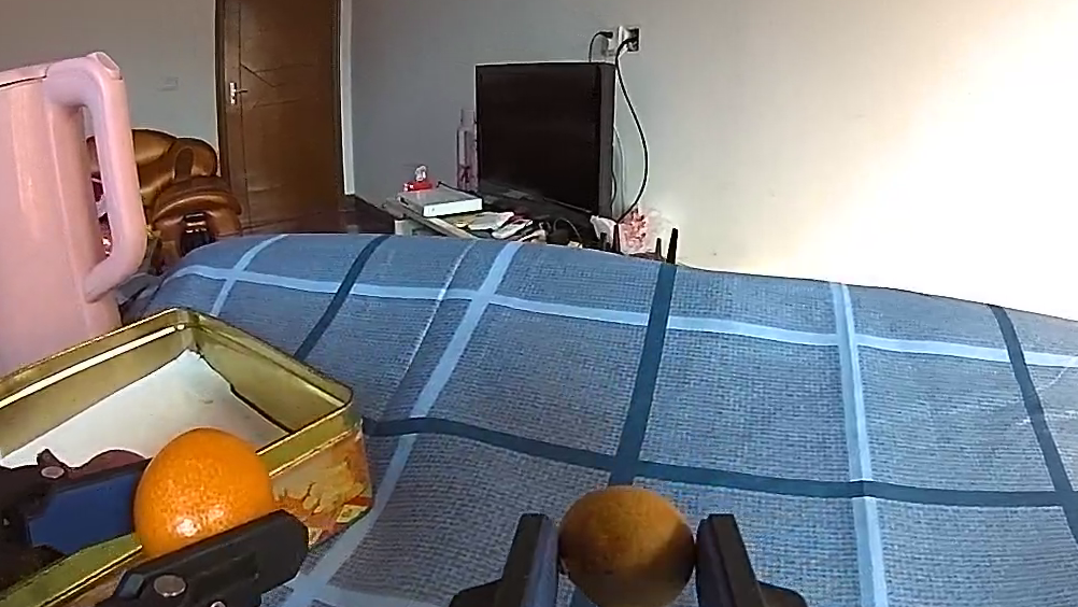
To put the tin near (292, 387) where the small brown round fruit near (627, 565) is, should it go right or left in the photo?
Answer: Right.
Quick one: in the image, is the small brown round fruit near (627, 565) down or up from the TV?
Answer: Down.
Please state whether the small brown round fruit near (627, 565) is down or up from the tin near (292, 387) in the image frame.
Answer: Down.
